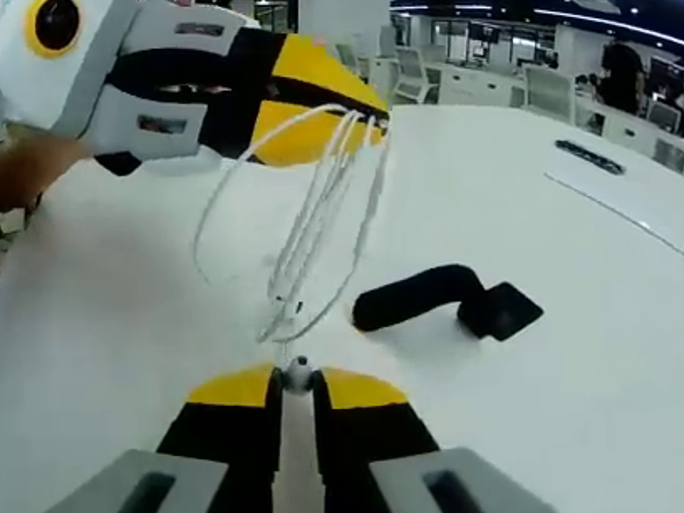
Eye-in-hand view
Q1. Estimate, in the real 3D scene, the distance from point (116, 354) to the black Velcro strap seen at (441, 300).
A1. 167 millimeters.

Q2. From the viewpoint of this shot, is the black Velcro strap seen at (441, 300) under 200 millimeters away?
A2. Yes.

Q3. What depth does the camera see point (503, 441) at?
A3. 130 millimeters.

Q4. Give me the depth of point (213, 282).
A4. 206 millimeters.

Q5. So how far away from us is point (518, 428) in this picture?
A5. 135 millimeters.

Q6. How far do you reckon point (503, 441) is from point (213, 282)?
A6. 182 millimeters.

